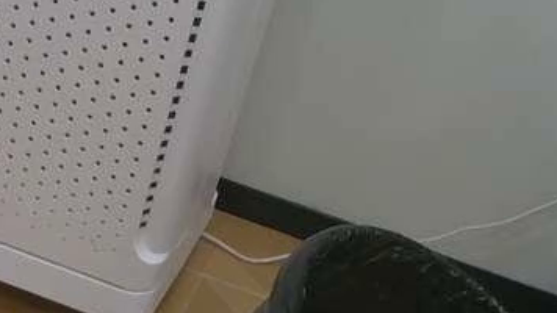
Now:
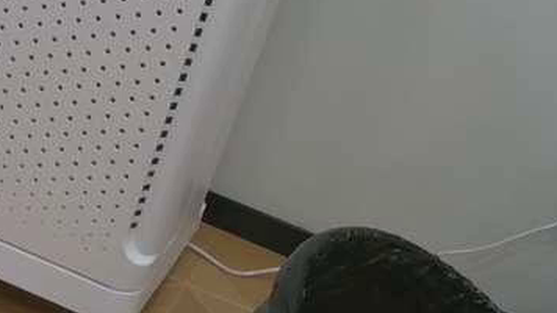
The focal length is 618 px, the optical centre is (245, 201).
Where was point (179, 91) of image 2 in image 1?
[180, 84]
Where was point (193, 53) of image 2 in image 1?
[193, 44]
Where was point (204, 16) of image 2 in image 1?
[202, 4]
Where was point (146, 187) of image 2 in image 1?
[153, 184]
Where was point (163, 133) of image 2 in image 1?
[167, 129]
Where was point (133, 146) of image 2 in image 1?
[137, 144]
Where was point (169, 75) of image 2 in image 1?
[169, 69]
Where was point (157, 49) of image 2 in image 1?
[155, 42]
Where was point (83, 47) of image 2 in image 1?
[79, 45]
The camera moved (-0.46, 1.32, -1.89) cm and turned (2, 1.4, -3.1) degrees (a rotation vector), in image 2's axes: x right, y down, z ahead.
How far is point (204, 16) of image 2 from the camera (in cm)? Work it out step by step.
In image 1: (202, 4)
Lens distortion: small
Without the rotation = (202, 4) rotated by (-2, -1.4, 3.1) degrees = (197, 25)
Disparity in y = 25 - 16 = 9 px, too small to triangulate
Depth by eye ~ 52.0 cm
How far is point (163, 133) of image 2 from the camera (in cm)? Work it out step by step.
In image 1: (167, 129)
Lens distortion: small
Without the rotation = (167, 129) rotated by (-2, -1.4, 3.1) degrees = (155, 146)
Disparity in y = 146 - 133 = 13 px
Pixels from centre = 146 - 201 = -55 px
Depth = (focal length * move down - pixels from centre * move ahead) / disparity = (618 * 1.32 - (-55) * (-1.89)) / 13 = (815.76 - 103.95) / 13 = 711.81 / 13 = 54.8 cm
